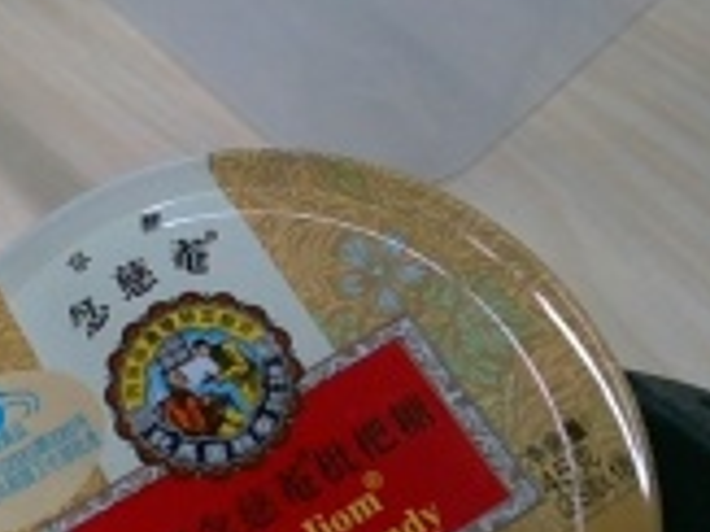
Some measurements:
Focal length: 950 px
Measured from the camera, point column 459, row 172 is 20.9cm away.
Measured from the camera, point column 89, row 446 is 7.0cm away.
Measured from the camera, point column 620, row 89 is 22.7cm away.
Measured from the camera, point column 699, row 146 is 22.4cm away.
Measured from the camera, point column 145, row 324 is 7.5cm away.
